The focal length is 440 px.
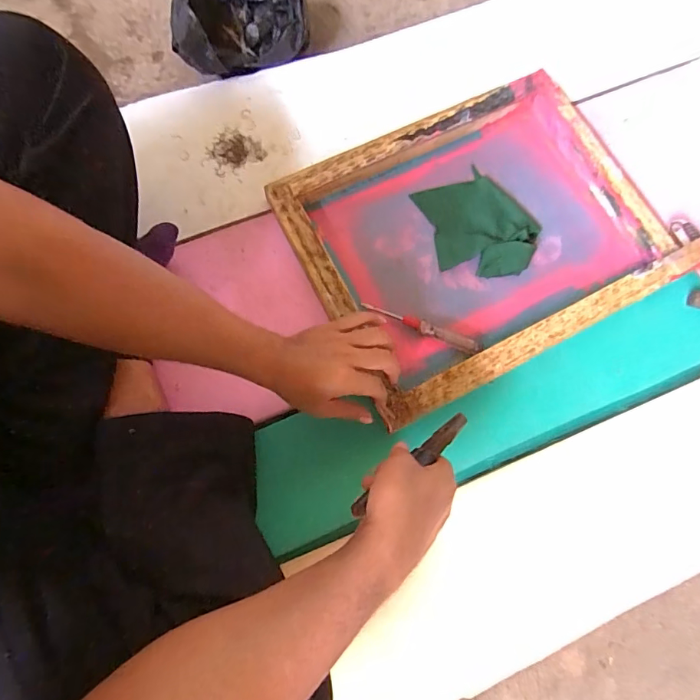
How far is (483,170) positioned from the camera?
65.3cm

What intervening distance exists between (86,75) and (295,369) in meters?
0.370

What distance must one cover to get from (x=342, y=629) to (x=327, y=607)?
0.016 m

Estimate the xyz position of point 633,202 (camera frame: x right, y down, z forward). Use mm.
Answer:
(390, -203, 605)

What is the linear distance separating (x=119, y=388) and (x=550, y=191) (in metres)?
0.622

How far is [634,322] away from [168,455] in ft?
2.033

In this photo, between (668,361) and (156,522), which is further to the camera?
(668,361)

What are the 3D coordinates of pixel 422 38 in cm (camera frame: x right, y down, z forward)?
(11.7, -50.1, 71.4)

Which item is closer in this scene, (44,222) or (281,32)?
(44,222)

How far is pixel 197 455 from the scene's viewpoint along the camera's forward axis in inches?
19.48

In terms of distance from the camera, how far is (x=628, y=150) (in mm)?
688

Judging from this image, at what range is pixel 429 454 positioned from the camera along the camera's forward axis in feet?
1.427

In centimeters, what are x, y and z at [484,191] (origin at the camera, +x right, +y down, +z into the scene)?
(18.7, -22.1, 61.6)

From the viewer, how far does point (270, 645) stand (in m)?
0.277

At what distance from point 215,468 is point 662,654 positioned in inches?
21.71

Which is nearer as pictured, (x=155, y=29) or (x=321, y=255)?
(x=321, y=255)

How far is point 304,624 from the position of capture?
0.286 meters

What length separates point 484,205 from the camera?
0.609m

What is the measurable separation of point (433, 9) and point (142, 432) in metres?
0.795

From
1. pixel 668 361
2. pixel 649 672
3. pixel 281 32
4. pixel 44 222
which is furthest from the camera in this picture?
pixel 281 32

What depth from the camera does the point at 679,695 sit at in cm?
48.0

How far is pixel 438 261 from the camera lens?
61.2 centimetres

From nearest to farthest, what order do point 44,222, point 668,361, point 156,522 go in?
1. point 44,222
2. point 156,522
3. point 668,361
